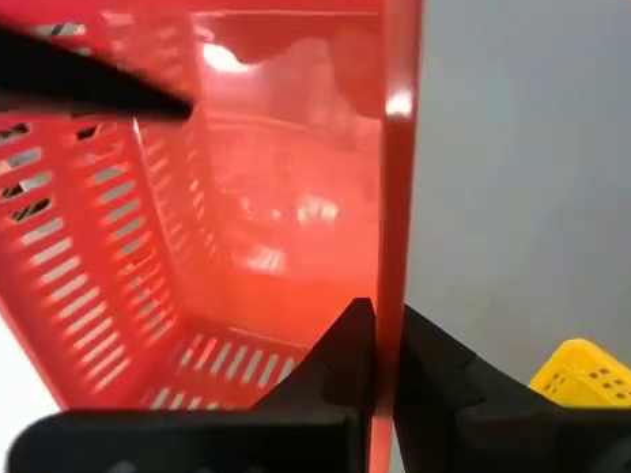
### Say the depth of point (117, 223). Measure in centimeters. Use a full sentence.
Point (117, 223) has a depth from the camera of 18.1 centimeters.

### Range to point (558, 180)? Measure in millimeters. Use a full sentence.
The distance from the camera to point (558, 180) is 288 millimeters.

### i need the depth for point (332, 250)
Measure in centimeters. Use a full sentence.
Point (332, 250) has a depth from the camera of 18.7 centimeters.

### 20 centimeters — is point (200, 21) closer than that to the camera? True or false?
true

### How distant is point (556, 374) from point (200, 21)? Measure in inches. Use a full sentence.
Between point (200, 21) and point (556, 374), the distance is 9.8 inches.

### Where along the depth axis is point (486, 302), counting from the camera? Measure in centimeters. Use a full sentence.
The camera sees point (486, 302) at a depth of 29.2 centimeters.

